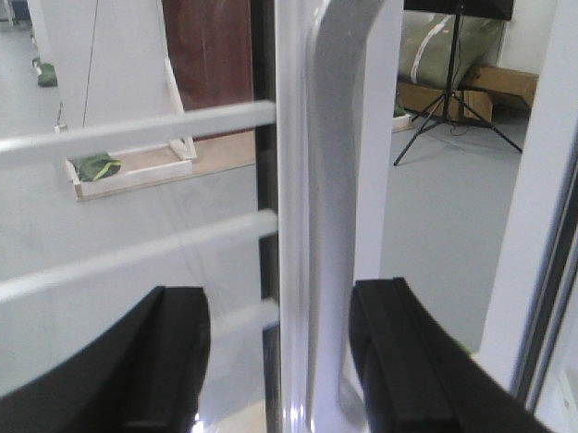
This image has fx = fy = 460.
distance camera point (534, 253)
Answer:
About 0.488 meters.
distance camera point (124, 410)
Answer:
About 0.079 meters.
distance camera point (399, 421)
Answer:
About 0.075 meters.
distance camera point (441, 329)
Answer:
About 0.101 meters.
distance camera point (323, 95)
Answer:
About 0.217 meters.
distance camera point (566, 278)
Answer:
About 0.468 meters.
